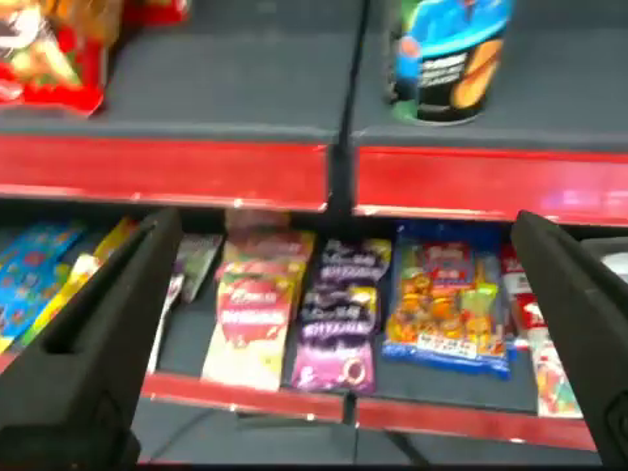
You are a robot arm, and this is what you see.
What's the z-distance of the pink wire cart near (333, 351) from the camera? I can't see the pink wire cart here.
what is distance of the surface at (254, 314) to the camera It's 613 mm away.
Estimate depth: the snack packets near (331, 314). 623 mm from the camera.
